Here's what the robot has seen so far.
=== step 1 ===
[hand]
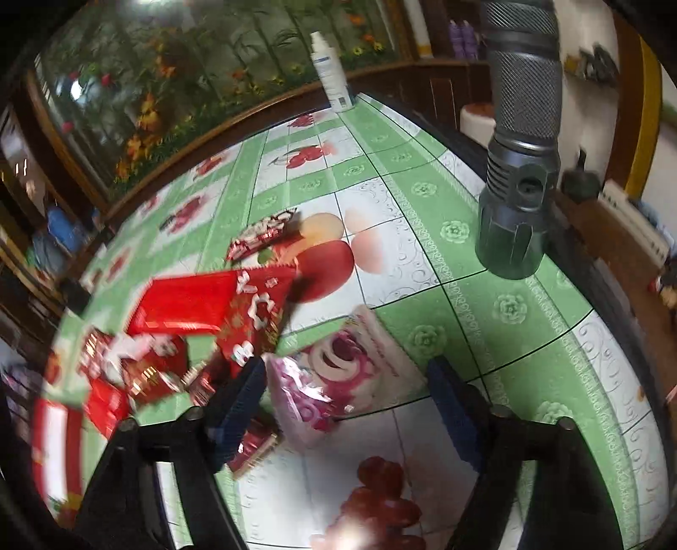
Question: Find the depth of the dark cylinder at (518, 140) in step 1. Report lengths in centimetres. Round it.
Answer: 7 cm

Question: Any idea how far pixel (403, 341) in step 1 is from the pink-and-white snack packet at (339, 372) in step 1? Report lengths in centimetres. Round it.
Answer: 4 cm

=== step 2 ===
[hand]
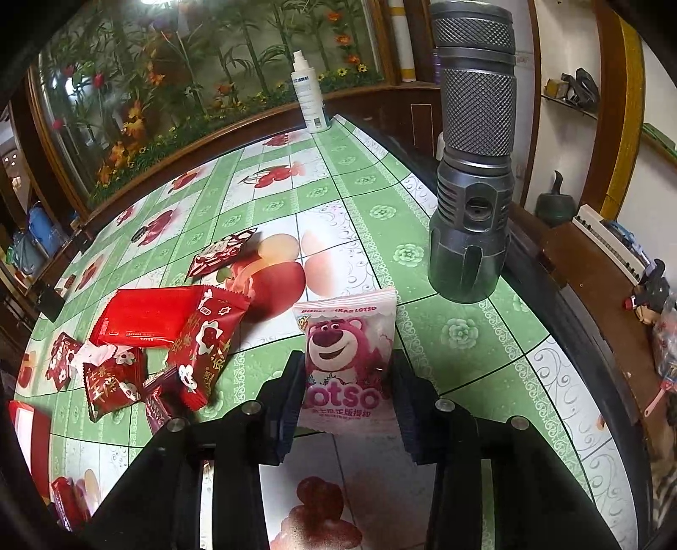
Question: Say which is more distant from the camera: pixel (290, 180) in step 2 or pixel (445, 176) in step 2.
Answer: pixel (290, 180) in step 2

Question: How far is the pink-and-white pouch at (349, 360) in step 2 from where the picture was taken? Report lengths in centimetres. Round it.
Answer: 11 cm

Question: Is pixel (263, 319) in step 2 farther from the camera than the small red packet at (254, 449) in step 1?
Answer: yep

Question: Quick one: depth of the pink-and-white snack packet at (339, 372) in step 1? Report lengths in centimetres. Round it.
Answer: 11 cm

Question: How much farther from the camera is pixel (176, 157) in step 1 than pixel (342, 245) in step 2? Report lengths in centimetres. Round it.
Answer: 72 cm

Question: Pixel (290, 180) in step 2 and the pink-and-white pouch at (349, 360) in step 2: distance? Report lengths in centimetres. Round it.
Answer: 25 cm

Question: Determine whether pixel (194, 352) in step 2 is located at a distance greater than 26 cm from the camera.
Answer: nope

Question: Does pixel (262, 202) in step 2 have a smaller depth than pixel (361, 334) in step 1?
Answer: nope

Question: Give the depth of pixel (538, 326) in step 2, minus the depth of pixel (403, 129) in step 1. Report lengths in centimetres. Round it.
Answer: -16 cm

